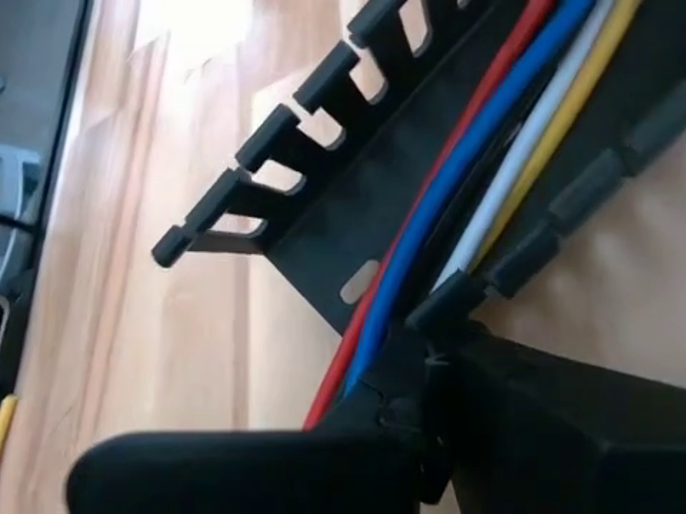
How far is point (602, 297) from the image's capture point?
2.95 inches

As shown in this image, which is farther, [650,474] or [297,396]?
[297,396]

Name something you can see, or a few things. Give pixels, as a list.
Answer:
- cables (478, 214)

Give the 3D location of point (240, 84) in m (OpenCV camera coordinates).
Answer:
(-0.028, -0.048, 0.130)

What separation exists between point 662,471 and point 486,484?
0.04 meters

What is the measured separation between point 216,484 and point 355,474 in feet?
0.03

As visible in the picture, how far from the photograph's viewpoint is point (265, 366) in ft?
0.35

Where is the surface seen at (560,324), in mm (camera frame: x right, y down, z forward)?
(38, 12, 78)

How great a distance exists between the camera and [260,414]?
0.10 metres

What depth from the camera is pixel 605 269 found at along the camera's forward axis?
7.6 centimetres

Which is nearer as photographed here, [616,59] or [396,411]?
[396,411]

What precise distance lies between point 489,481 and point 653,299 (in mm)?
39

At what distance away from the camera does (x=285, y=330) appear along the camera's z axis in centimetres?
10.7

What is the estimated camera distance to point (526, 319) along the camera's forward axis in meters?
0.08

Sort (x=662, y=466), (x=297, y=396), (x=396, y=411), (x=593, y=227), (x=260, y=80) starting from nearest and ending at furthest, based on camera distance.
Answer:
(x=662, y=466) < (x=396, y=411) < (x=593, y=227) < (x=297, y=396) < (x=260, y=80)

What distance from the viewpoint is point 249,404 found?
4.20 inches

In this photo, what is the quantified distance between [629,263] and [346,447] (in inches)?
2.50

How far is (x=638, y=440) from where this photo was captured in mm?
39
